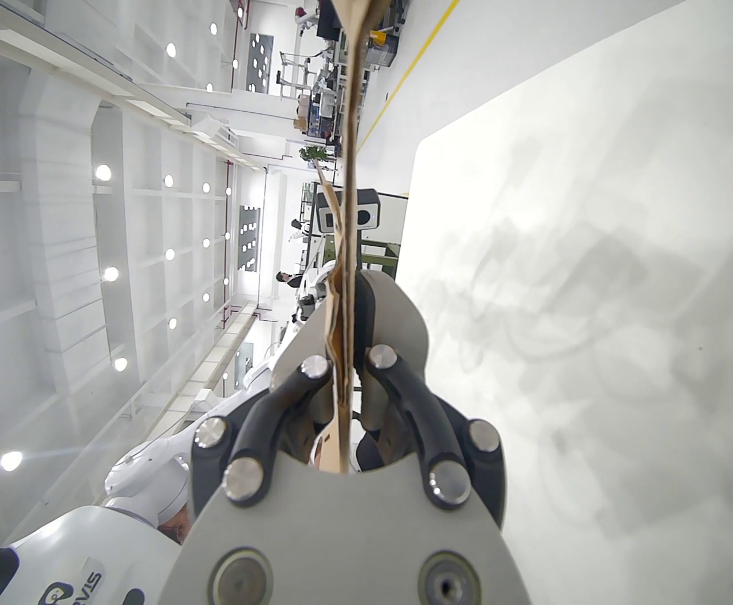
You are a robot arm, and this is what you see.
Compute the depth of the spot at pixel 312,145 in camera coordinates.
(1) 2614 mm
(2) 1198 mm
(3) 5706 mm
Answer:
(3) 5706 mm
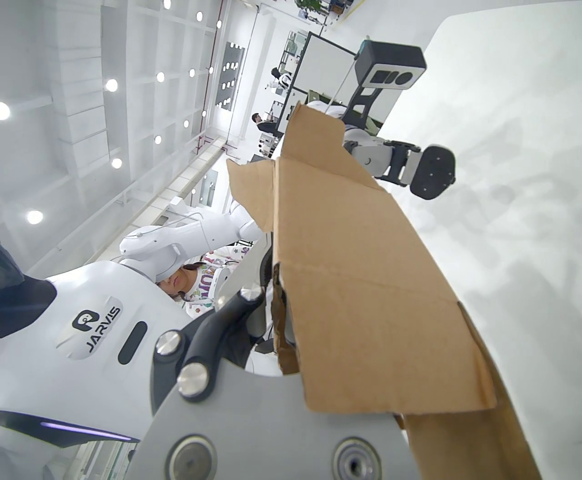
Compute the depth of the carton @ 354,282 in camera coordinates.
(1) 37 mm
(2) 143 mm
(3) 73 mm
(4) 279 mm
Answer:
(3) 73 mm
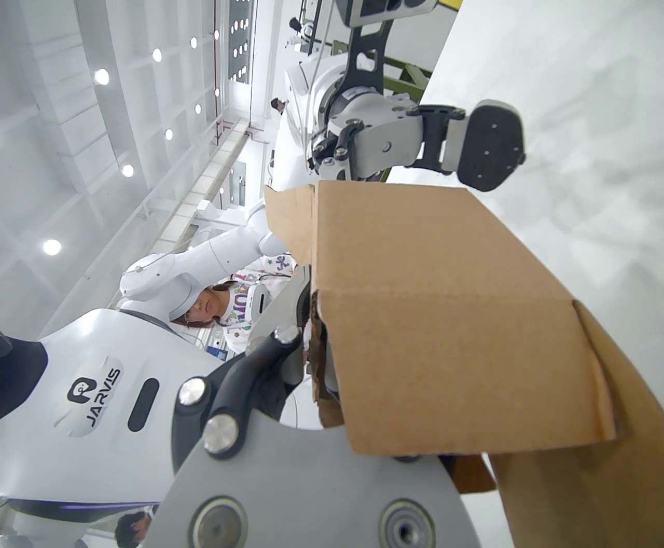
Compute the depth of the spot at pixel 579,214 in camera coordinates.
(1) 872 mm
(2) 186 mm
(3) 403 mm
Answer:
(2) 186 mm
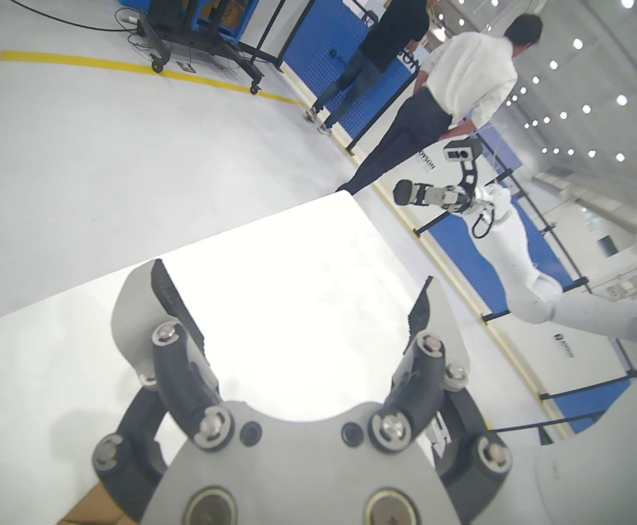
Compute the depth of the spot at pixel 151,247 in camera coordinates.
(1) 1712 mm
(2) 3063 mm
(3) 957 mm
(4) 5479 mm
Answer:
(3) 957 mm
